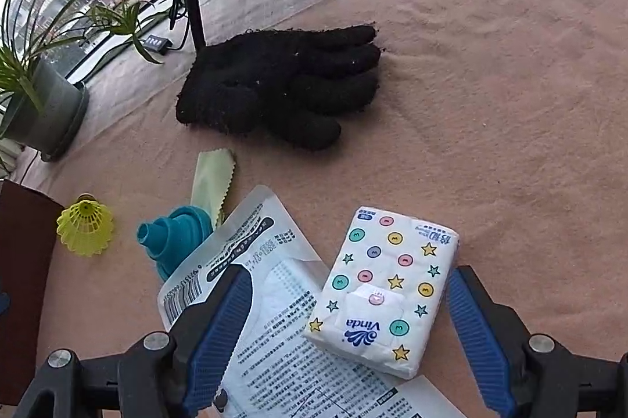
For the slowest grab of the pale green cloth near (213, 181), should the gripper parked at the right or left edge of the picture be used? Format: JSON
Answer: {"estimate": "right"}
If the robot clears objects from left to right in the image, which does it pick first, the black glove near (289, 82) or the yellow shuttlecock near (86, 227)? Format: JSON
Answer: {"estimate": "the yellow shuttlecock"}
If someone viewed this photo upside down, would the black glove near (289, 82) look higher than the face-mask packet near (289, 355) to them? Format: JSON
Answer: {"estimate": "no"}
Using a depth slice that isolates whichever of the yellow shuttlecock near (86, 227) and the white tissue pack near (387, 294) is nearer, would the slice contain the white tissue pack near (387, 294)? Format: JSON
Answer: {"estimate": "yes"}
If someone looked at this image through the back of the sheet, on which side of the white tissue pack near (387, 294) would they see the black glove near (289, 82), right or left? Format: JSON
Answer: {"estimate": "right"}
